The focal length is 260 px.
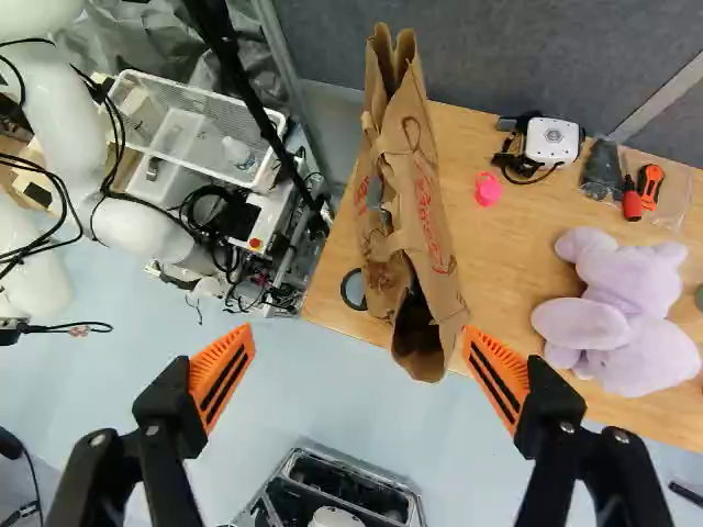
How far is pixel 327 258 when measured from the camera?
1.946 ft

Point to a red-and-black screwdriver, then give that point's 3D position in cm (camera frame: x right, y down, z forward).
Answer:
(631, 203), at (58.0, -15.2, 54.8)

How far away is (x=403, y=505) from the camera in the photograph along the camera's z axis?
0.978 m

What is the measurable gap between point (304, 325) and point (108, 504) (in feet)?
3.964

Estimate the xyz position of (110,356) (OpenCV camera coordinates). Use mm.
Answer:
(-1268, 415, 1305)

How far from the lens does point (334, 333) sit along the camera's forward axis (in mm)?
1242

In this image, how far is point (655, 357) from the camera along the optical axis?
0.359 metres

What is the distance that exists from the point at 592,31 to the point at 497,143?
0.769 feet

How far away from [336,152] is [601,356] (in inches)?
40.34

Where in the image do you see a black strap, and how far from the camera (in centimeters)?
[509,160], 58.0 centimeters

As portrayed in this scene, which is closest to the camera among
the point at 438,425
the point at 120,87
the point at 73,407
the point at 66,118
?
the point at 66,118

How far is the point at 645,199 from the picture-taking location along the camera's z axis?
0.556 m

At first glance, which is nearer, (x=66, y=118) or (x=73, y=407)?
(x=66, y=118)

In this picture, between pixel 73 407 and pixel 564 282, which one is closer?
pixel 564 282

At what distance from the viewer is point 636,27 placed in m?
0.411

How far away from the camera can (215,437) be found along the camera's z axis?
3.907 ft

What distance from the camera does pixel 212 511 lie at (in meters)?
1.123

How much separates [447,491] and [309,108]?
1.547 m

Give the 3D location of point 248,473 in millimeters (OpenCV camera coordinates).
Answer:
(-494, 880, 1146)
